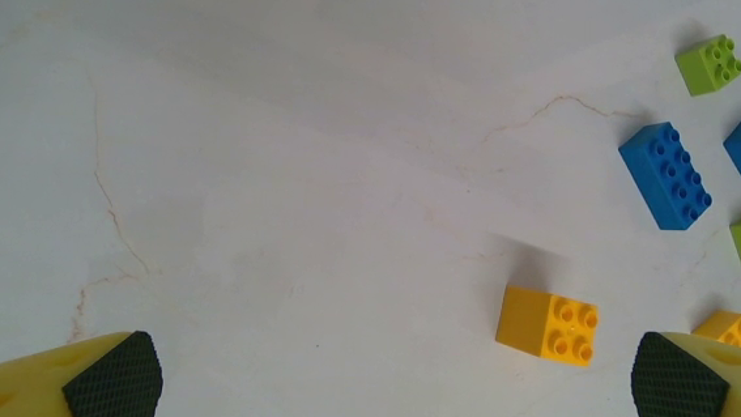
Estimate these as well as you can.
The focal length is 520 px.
The small lime brick @ 710,66 would fall on which page of a book spread, left or right, if the image is printed as-is? right
Moving sideways, through which edge could the small lime brick @ 710,66 leave the frame after the shorter trip: left or right? right
Coming at the blue brick @ 655,157 from the side opposite the gripper: is that from the right or left in the image? right
